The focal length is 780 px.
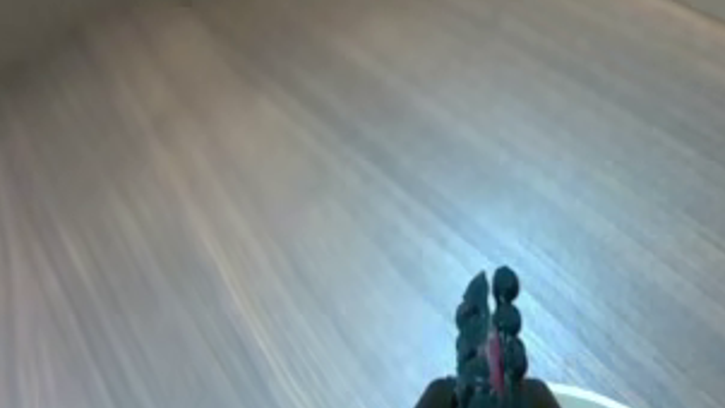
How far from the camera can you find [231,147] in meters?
0.641

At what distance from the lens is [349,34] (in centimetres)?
67.4

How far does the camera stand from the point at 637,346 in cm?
39.6

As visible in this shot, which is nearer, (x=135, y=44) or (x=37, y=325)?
(x=37, y=325)

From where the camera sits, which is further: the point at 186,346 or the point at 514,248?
the point at 186,346

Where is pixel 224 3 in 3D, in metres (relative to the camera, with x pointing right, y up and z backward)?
(-0.134, 0.201, -0.792)

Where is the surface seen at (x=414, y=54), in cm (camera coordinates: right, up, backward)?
(4.3, 12.1, -62.1)

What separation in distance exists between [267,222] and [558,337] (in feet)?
0.778

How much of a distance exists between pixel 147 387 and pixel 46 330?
11.6 centimetres

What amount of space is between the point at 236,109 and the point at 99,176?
0.415ft

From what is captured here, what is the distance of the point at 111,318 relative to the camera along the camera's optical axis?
578mm

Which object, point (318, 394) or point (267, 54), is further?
point (267, 54)

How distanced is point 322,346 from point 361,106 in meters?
0.203

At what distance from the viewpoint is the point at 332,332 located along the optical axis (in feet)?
1.599

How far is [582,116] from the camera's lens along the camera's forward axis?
19.95 inches

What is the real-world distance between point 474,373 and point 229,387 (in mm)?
426

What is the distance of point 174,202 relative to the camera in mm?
629

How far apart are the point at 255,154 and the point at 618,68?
0.932ft

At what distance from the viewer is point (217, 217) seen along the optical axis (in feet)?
1.955

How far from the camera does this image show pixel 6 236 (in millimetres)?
690

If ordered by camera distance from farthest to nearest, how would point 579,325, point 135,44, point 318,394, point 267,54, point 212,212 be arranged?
point 135,44 → point 267,54 → point 212,212 → point 318,394 → point 579,325

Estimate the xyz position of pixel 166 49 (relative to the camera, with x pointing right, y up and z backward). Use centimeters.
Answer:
(-18.5, 15.1, -78.1)

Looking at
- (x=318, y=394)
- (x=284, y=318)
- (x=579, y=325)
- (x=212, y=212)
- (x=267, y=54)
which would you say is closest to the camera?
(x=579, y=325)
